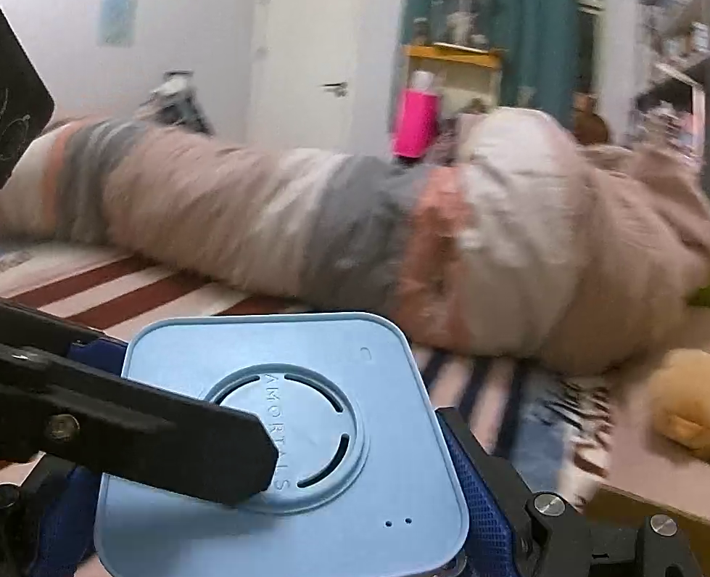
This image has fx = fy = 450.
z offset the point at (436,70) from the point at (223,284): 75 inches
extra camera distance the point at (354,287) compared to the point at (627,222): 6 inches
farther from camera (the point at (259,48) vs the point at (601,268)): the point at (259,48)
